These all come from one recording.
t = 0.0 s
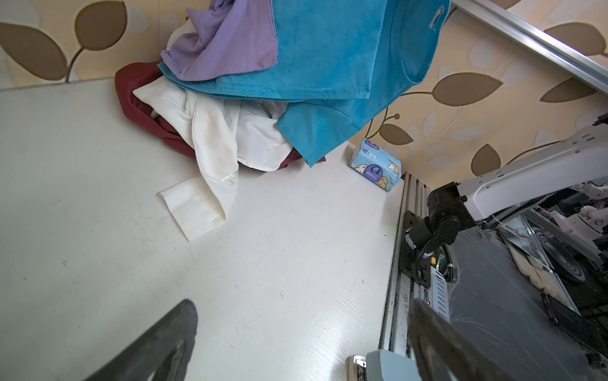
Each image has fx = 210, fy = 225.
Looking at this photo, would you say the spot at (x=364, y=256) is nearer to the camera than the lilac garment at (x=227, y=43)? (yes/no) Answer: no
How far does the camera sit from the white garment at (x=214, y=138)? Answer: ~14.5 inches
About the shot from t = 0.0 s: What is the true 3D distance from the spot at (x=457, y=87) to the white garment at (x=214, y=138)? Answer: ~25.3 inches
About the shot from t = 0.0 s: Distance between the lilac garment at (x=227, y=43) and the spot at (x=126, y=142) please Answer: ~9.4 inches
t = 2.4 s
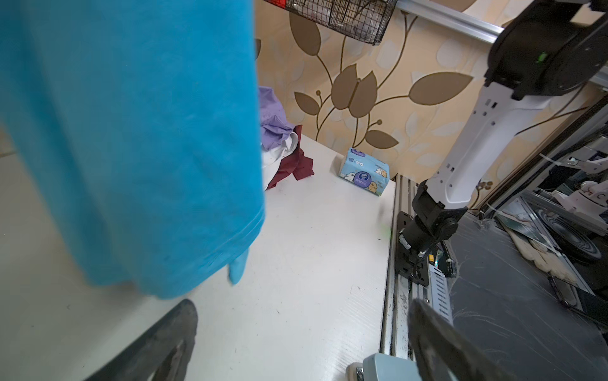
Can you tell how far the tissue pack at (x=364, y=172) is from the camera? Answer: ~23.1 inches
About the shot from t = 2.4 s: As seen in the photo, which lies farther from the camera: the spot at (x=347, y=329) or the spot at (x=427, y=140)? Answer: the spot at (x=427, y=140)
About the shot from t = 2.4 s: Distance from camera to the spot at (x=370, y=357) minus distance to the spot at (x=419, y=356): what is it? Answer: ~6.8 inches
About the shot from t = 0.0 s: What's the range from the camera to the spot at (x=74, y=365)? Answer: ~7.8 inches
